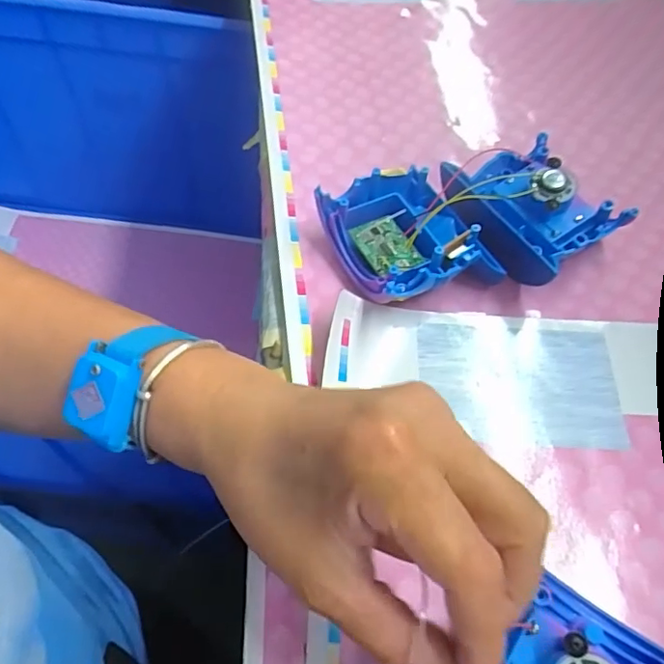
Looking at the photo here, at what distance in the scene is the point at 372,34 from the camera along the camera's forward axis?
47.0 centimetres

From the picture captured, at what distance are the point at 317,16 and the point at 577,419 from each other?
38.8cm

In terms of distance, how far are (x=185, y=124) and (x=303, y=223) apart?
51.0cm

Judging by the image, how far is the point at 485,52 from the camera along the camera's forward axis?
0.453 m

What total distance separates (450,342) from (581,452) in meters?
0.087

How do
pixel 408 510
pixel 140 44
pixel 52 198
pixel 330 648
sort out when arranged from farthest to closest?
pixel 52 198 → pixel 140 44 → pixel 330 648 → pixel 408 510

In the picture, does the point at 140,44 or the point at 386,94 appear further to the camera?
the point at 140,44

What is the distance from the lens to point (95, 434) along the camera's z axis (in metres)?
0.231

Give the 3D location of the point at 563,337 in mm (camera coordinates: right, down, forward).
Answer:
(132, 3, 321)

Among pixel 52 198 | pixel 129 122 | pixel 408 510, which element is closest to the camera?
pixel 408 510

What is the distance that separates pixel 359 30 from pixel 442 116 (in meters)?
0.121

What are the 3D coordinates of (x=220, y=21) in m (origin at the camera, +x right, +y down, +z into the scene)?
(-0.129, -0.358, 0.650)

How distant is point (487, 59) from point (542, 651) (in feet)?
1.354

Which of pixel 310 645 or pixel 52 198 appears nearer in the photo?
pixel 310 645

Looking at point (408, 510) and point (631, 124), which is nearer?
point (408, 510)

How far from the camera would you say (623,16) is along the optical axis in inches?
19.62

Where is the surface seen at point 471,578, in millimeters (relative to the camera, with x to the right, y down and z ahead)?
(40, 72, 164)

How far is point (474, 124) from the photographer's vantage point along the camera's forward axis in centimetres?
41.3

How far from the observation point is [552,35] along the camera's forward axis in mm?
475

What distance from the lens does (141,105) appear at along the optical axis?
761 millimetres

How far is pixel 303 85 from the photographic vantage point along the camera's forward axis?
1.392 feet

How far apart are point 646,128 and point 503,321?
0.218 m

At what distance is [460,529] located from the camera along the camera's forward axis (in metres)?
0.166
